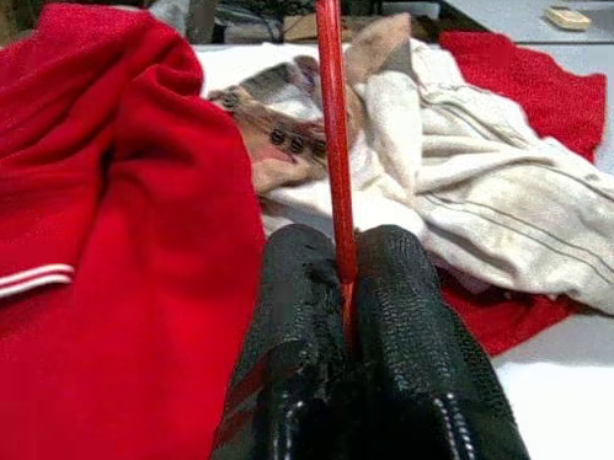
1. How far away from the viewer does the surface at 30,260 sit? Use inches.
9.4
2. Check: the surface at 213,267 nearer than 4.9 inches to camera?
no
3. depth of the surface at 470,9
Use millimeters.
943
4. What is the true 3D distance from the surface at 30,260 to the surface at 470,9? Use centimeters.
94.0
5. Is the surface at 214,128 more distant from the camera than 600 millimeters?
no
